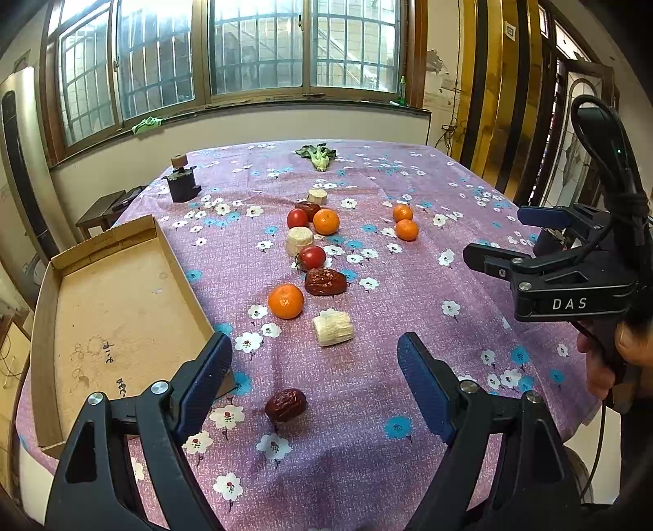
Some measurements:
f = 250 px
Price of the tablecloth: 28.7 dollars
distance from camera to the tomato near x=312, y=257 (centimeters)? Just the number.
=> 28
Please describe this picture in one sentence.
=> A wide-angle view shows a black gripper with blue tips over a table covered in a purple floral cloth, with small fruits and pieces of food scattered beside an empty cardboard tray.
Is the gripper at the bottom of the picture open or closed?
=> The gripper is open.
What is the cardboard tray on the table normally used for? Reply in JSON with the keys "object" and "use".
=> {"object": "cardboard tray", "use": "holding or carrying items"}
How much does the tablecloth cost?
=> 28.7 dollars
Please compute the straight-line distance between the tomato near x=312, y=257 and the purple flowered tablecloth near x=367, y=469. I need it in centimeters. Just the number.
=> 22
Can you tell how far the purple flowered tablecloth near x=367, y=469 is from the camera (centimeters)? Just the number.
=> 13
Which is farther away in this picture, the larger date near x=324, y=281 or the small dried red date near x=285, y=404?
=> larger date
